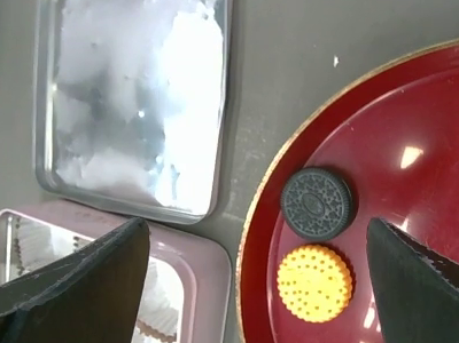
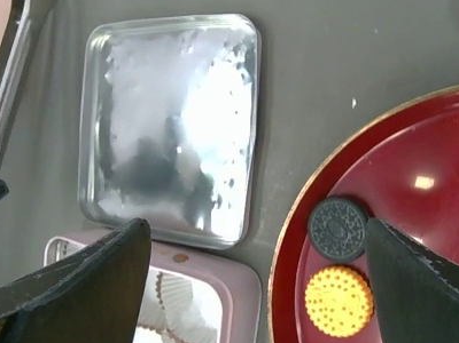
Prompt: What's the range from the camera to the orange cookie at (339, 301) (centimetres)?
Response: 30.2

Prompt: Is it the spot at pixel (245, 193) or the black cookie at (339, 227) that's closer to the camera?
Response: black cookie at (339, 227)

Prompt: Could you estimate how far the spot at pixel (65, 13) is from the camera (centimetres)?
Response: 46.6

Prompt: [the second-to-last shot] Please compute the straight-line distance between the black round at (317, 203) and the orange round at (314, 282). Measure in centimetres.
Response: 5.0

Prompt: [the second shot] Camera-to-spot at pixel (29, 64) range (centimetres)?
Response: 49.8

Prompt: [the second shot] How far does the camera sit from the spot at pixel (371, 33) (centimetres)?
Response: 30.1

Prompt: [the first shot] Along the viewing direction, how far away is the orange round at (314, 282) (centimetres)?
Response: 27.3

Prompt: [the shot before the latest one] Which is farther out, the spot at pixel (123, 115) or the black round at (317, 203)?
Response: spot at pixel (123, 115)

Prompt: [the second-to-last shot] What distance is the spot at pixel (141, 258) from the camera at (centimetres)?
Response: 14.1

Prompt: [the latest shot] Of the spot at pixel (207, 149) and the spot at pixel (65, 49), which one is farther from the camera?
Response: spot at pixel (65, 49)

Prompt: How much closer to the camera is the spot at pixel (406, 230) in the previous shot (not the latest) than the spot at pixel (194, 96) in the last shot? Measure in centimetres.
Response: 12.7

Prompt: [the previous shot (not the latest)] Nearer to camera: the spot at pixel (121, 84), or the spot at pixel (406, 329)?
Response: spot at pixel (406, 329)

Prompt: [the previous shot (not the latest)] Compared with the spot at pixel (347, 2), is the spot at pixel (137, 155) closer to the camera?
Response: no

